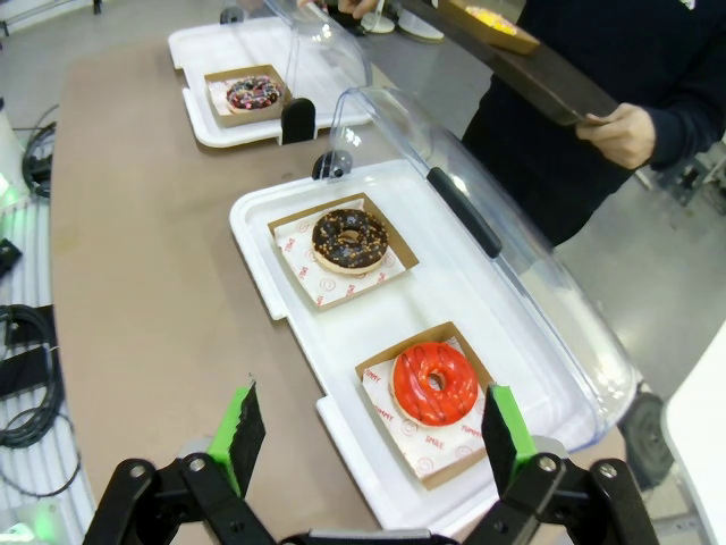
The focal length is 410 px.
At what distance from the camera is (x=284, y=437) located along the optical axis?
38.5cm

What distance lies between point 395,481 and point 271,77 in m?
0.665

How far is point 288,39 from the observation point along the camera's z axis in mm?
809

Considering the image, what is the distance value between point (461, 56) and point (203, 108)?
2.987 meters

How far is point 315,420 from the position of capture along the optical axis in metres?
0.401

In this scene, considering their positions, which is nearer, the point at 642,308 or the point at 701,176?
the point at 642,308

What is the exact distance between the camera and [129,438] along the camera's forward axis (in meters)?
0.349

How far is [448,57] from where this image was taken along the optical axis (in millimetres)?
2881

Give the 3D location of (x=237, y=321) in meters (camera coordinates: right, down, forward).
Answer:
(-0.140, 0.045, 0.442)

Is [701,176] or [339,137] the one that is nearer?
[339,137]

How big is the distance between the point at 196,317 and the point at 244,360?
2.98 inches

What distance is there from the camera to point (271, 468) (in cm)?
36.6

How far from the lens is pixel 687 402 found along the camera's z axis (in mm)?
516

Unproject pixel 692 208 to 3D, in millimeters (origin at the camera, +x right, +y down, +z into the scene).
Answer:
(2789, -616, 2653)

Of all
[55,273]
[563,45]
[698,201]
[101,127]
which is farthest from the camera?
[698,201]

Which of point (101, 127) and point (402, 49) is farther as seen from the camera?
point (402, 49)

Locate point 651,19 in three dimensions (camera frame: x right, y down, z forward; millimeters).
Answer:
(398, -360, 380)

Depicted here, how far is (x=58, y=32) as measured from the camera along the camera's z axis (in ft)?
7.026

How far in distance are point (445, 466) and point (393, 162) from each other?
0.426 meters

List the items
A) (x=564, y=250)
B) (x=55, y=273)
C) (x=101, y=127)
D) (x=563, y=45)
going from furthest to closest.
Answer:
(x=564, y=250) → (x=101, y=127) → (x=563, y=45) → (x=55, y=273)

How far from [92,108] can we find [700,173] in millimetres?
3765

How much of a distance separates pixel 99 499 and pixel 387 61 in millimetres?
2944

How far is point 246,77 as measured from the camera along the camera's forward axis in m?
0.663
